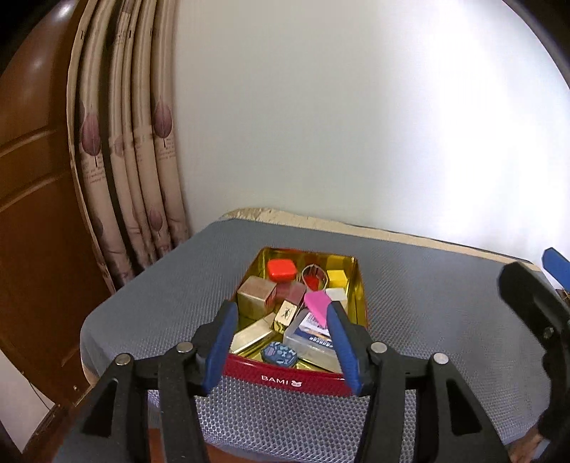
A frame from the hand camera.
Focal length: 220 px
Looking from the pink block at (316, 305) in the image, is the red tin at (285, 379) up or down?
=> down
Is the orange-red case at (282, 268) thinner than 0.02 meters across?
=> no
If the gripper picked up the orange-red case at (282, 268), would it bring it closer to the camera or farther from the camera to place it at the red tin at (285, 379)?
=> closer
In the image, is the gold box at (254, 296) down or up with respect to the red tin at (285, 379)?
=> up
